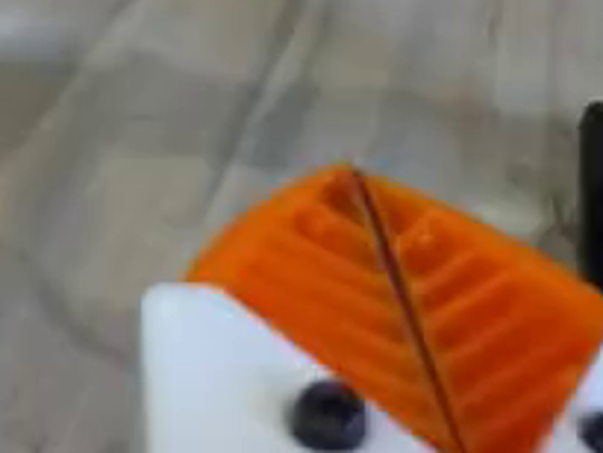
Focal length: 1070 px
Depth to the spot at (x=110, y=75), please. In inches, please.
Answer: Looks like 20.8 in.
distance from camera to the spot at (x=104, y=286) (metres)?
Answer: Looks like 0.412 m.
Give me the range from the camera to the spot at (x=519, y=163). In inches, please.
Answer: 21.4 in or so.
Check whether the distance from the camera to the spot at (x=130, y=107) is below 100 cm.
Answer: yes
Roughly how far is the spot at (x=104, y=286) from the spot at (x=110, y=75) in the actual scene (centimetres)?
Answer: ~15.5 cm
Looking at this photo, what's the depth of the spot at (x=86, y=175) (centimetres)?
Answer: It's about 46.3 cm away.
